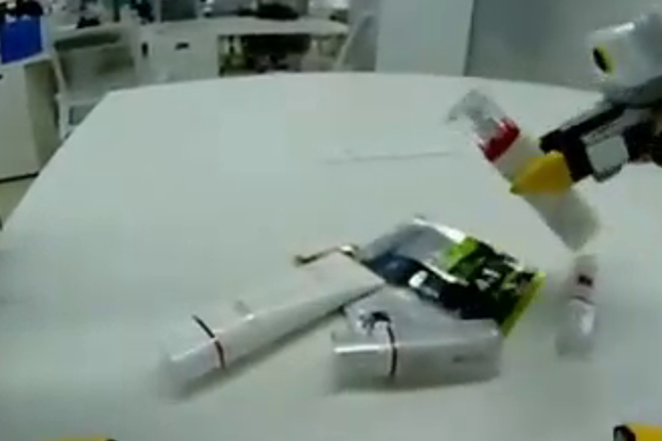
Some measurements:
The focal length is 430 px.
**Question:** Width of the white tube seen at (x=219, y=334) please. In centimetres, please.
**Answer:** roughly 4.1 cm

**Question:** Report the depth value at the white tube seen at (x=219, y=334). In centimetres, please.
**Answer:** roughly 27.8 cm

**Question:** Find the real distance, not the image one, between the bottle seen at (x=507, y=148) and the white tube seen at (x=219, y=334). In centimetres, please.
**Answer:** roughly 25.6 cm

